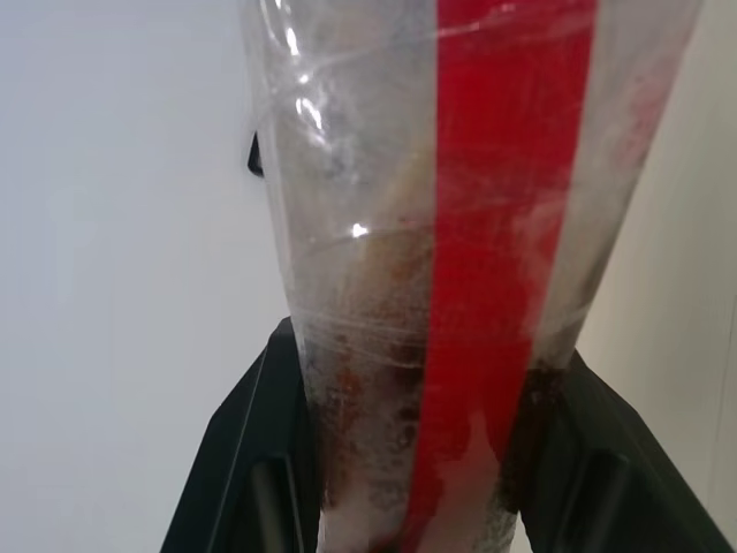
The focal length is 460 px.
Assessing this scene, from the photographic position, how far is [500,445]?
0.215 feet

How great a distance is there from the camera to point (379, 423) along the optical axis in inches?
2.52

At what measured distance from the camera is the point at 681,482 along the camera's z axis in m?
0.061

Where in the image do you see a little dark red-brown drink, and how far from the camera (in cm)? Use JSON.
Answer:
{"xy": [369, 380], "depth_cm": 6.2}

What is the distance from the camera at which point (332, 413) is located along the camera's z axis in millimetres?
67

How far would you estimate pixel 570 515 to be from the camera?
62mm

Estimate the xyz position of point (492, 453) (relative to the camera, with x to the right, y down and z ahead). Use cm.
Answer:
(1.8, 2.5, 6.6)

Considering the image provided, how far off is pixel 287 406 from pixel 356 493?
0.018 m

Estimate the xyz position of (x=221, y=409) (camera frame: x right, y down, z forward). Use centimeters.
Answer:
(-2.1, 1.9, 6.4)

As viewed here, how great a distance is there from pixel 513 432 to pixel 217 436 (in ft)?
0.136

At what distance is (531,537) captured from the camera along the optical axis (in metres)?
0.067

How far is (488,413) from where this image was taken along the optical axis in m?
0.063

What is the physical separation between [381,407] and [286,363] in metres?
0.017

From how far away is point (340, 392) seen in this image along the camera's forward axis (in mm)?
65

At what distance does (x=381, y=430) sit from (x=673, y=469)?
4.0 centimetres
